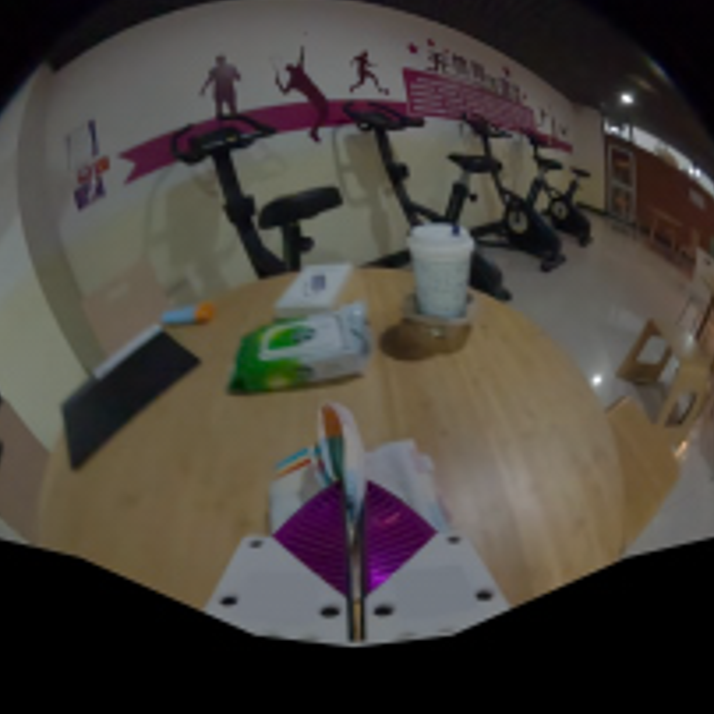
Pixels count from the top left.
Is the spot at (x=245, y=281) located more distant from the camera compared to the spot at (x=160, y=486)?
A) Yes
B) No
Answer: A
depth from camera for the spot at (x=309, y=185)
A) 188.1 cm
B) 273.2 cm
Answer: A
How far away from the viewer does the spot at (x=330, y=362) sit?
A) 65.4 cm
B) 39.5 cm
C) 179.2 cm
D) 108.3 cm
Answer: B
how much deeper in the frame is the spot at (x=344, y=203) than the spot at (x=372, y=432)
A) 20.8 cm
B) 85.9 cm
C) 174.7 cm
D) 42.2 cm
Answer: C
What is the depth value of the spot at (x=114, y=493)?
A) 46.5 cm
B) 28.4 cm
C) 76.1 cm
D) 17.4 cm
Answer: B
